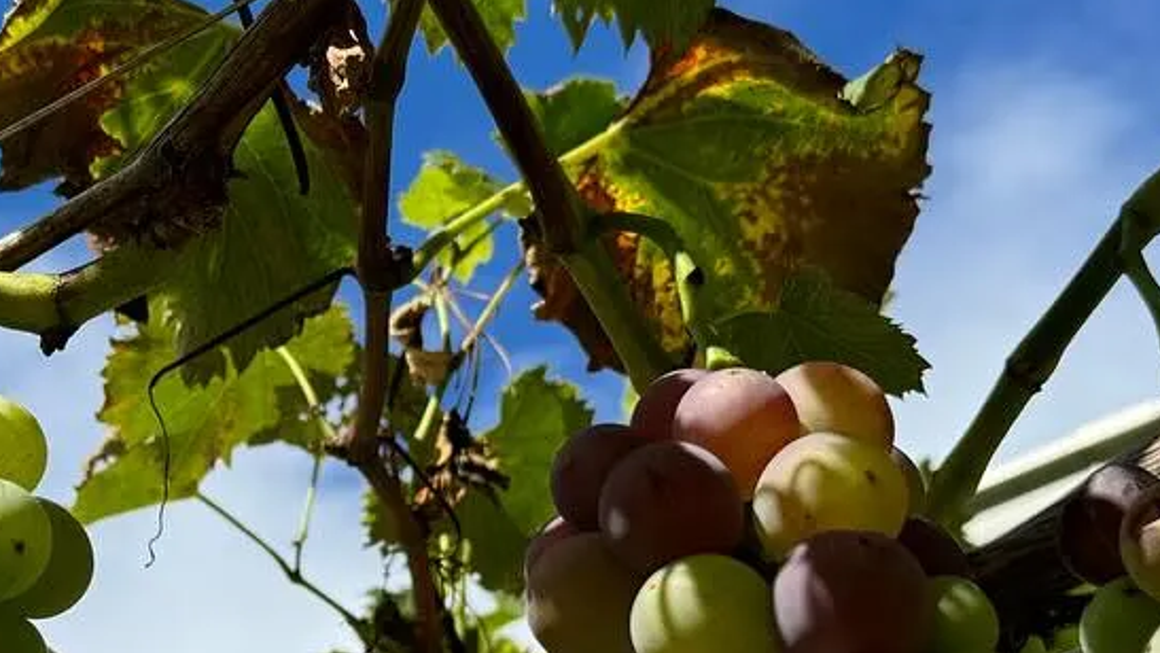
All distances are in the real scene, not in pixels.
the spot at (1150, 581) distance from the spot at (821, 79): 11 in
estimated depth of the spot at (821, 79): 35 in
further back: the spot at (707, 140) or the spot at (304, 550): the spot at (304, 550)
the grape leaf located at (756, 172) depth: 36 in
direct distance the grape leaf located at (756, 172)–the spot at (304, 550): 9 in
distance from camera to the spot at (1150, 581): 25 in
